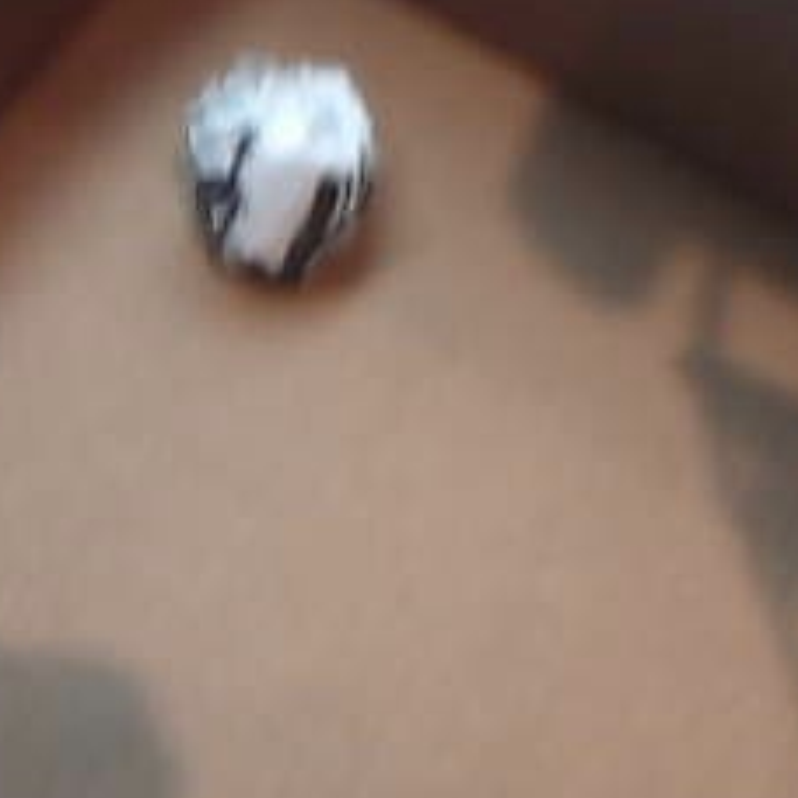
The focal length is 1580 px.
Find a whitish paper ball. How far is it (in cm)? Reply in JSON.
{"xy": [278, 131], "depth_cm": 23.7}
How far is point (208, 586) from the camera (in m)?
0.238
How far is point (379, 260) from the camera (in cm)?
25.9
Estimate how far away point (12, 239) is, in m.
0.250
